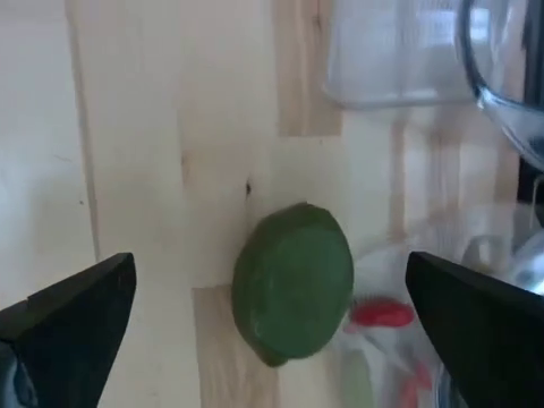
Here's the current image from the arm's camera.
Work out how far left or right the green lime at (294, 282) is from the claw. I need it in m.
Right by 0.014 metres.
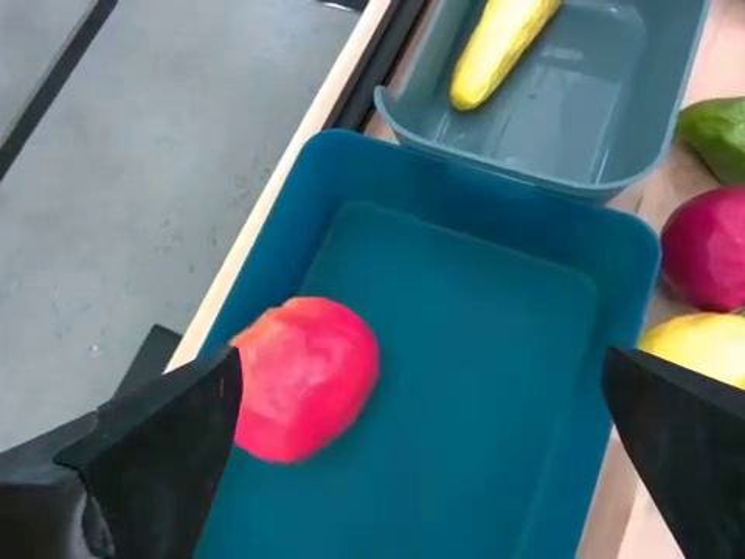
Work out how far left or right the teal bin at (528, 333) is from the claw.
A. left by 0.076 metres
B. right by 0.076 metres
B
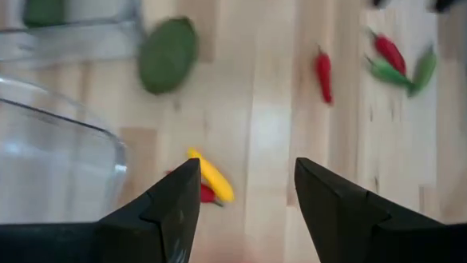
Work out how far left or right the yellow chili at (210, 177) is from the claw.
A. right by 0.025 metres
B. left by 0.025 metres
B
